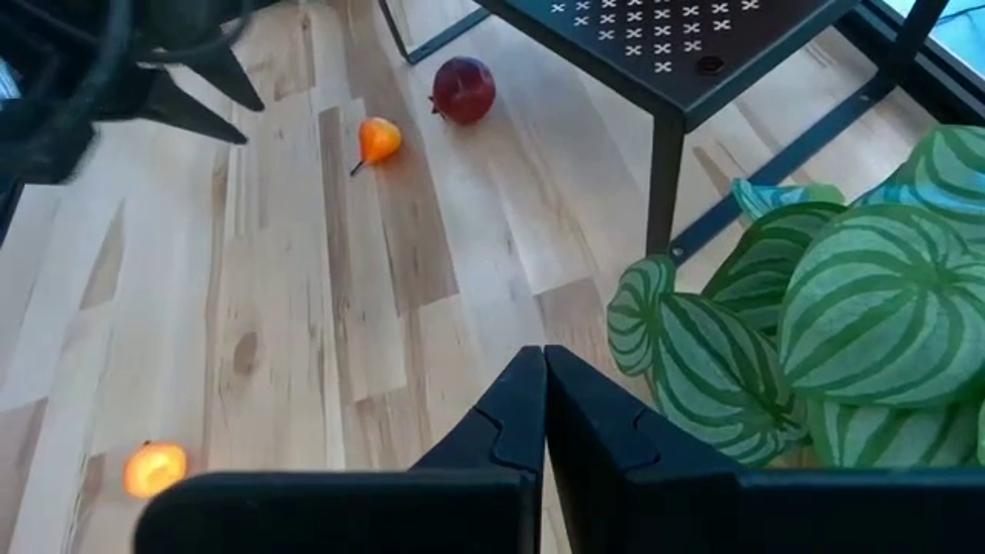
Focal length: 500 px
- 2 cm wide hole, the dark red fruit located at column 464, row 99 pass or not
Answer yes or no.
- No
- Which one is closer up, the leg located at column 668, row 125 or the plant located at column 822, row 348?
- The plant is closer.
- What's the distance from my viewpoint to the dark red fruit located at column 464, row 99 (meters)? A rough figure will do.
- Looks like 0.38 m.
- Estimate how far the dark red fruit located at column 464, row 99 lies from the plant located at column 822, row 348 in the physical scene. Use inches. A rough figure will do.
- That's roughly 12 in.
